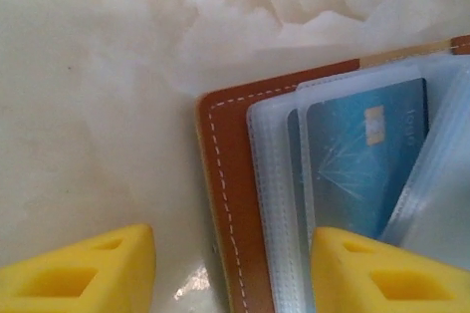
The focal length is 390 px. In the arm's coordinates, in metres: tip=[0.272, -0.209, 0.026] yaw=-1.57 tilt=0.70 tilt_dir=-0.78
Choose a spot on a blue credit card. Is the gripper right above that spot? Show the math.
Blue credit card: pixel (367, 135)
Going straight down, the gripper lands at: (219, 238)
Error right in the picture ≈ 0.039 m
Error up in the picture ≈ 0.026 m
Picture right, in the arm's axes = (cos(yaw), sin(yaw)) = (cos(-1.57), sin(-1.57)) = (0.001, -1.000)
Picture up, in the arm's axes = (-sin(yaw), cos(yaw)) = (1.000, 0.001)
Move = error right × picture right + error up × picture up = 0.039 × (0.001, -1.000) + 0.026 × (1.000, 0.001) = (0.026, -0.039) m
New position = tip + move = (0.272, -0.209) + (0.026, -0.039) = (0.298, -0.248) m
Length of the move = √(0.026² + (-0.039)²) = 0.047 m
Lined up (within 0.02 m)? 0.047 ≥ 0.02, so no
